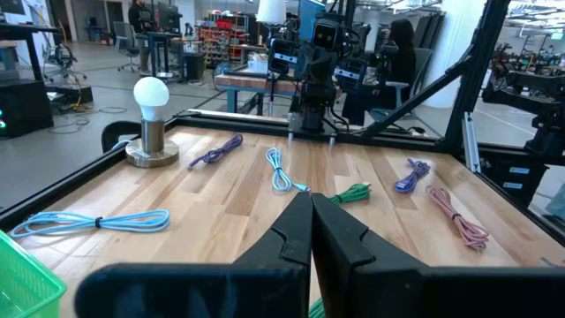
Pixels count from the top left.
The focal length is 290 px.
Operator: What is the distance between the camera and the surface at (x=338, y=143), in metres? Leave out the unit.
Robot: 0.766
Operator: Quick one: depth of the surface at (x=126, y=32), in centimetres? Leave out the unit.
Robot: 523.7
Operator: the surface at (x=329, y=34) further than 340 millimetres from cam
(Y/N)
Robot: Y
